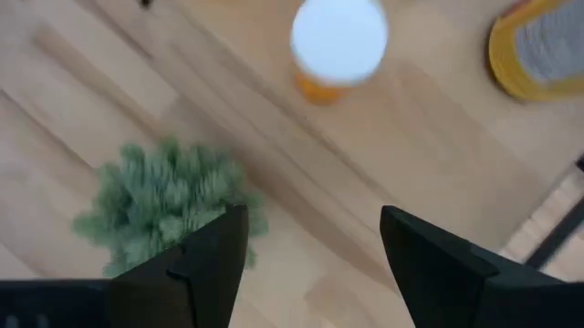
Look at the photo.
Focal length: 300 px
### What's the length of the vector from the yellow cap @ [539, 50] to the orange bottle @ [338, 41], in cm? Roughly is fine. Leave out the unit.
12

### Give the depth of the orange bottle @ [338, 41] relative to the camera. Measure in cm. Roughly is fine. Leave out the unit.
14

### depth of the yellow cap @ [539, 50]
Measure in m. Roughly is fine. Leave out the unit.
0.16

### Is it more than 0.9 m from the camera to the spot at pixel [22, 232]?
nope

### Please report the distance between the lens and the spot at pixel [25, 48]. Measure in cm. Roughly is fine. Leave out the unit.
35

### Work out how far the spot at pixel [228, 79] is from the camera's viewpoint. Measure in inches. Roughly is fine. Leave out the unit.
14

